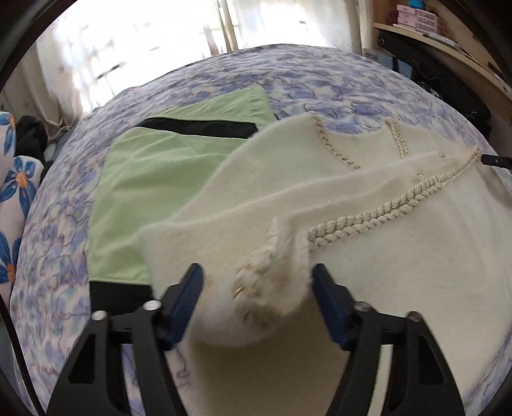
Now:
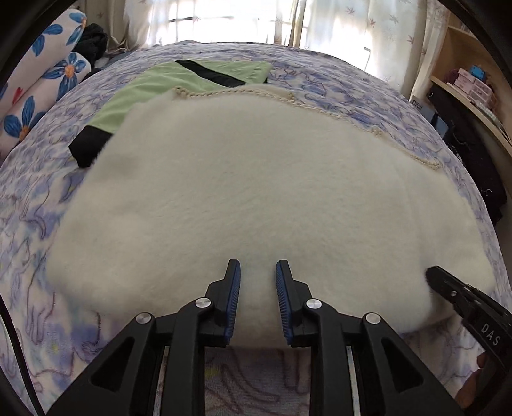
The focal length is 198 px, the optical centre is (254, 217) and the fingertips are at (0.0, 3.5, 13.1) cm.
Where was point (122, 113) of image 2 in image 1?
[130, 246]
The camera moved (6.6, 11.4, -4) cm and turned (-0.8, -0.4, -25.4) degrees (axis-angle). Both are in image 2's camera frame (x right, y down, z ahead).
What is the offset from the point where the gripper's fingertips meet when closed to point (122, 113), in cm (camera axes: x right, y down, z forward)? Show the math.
Match in image 1: (130, 246)
Lens distortion: too large to triangulate
Depth by eye ≈ 20.0 cm
Right of the camera ≈ -18.3 cm
Down from the camera ≈ -14.4 cm
Offset = (right, down, depth) − fingertips = (-18.3, -14.4, 20.0) − (0.0, 3.5, 13.1) = (-18.3, -17.9, 6.9) cm
Would the fingertips close on that exact spot? no
